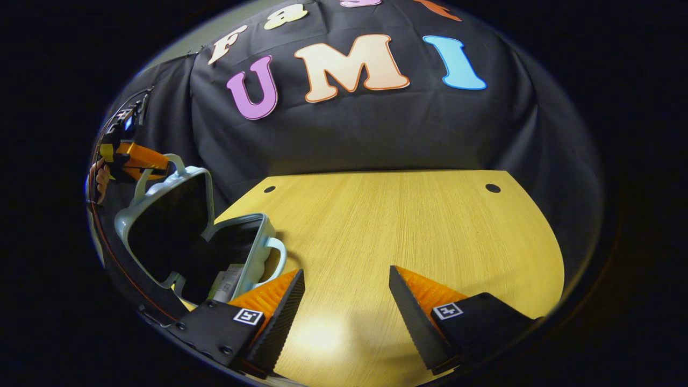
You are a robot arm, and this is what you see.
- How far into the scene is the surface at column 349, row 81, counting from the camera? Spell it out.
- Four hundred eighty-three millimetres.
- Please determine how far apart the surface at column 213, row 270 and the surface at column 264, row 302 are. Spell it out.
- Four hundred five millimetres.
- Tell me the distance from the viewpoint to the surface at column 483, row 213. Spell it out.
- Three hundred sixty-one millimetres.
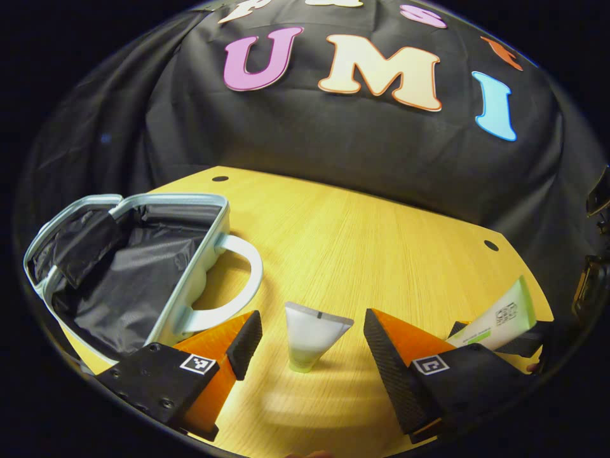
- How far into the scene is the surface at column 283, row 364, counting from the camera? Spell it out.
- One hundred fifty-three millimetres.
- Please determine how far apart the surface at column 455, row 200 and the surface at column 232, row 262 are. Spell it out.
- Six hundred twenty-eight millimetres.
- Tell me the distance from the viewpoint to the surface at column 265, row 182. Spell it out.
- Six hundred nine millimetres.
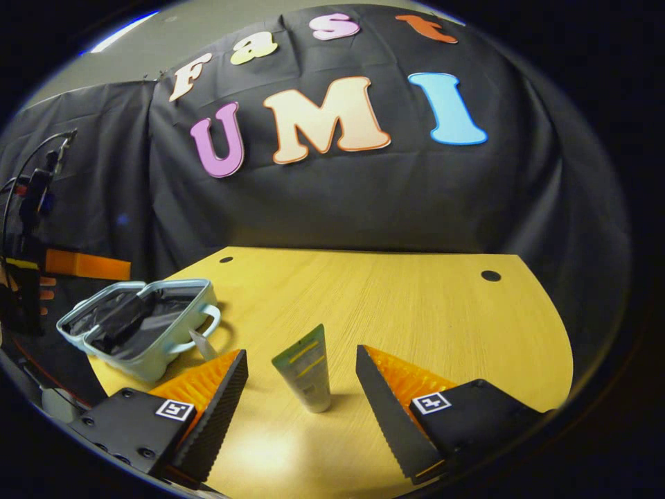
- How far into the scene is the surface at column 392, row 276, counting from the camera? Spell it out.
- Five hundred fifty-eight millimetres.
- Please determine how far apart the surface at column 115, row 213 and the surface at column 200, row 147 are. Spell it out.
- Six hundred thirty-seven millimetres.
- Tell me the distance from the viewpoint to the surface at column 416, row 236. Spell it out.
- Six hundred sixty-nine millimetres.
